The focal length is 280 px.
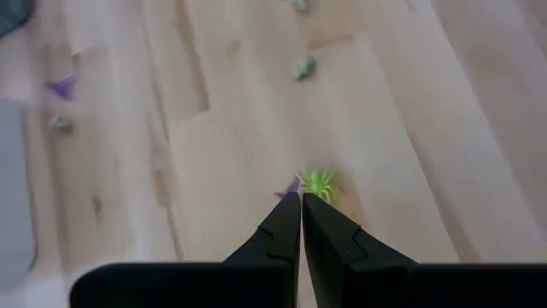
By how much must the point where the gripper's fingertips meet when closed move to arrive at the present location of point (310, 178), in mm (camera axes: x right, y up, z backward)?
(14, 4, -86)

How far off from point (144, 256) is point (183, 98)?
0.438 feet

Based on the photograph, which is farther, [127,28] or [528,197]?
[127,28]

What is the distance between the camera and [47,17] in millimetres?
290

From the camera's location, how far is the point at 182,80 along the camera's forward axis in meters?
0.235

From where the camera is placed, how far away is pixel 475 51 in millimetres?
178

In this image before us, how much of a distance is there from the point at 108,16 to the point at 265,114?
0.639 ft

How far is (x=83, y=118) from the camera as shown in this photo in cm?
25.8

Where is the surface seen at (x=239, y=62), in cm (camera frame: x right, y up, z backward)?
(-2.9, 7.5, -22.3)

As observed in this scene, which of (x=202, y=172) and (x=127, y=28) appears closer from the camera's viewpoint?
(x=202, y=172)

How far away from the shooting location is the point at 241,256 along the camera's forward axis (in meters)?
0.060

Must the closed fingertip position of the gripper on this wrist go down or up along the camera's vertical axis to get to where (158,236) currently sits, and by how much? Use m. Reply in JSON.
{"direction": "down", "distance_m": 0.045}

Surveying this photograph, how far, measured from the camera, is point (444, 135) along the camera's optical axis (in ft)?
0.580

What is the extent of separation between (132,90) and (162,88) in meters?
0.032

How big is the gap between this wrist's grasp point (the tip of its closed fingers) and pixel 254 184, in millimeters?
100

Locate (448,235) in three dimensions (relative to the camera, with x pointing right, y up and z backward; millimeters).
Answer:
(106, -48, -169)

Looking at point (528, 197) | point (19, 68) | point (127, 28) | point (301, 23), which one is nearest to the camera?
point (528, 197)

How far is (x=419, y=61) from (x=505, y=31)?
53mm

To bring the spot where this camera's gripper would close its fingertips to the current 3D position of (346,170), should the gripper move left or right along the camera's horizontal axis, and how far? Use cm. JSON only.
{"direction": "right", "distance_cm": 3.8}

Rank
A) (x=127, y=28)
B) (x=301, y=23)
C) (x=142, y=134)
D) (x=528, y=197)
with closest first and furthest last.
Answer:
(x=528, y=197) → (x=301, y=23) → (x=142, y=134) → (x=127, y=28)

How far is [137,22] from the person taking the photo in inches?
10.11

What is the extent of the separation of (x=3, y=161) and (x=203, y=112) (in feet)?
0.636

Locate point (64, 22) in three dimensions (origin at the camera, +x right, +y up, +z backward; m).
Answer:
(-0.218, 0.138, -0.282)

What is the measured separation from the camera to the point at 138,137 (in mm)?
239

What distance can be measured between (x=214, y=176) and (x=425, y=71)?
0.167 meters

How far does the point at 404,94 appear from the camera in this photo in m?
0.186

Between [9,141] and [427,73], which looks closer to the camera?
[427,73]
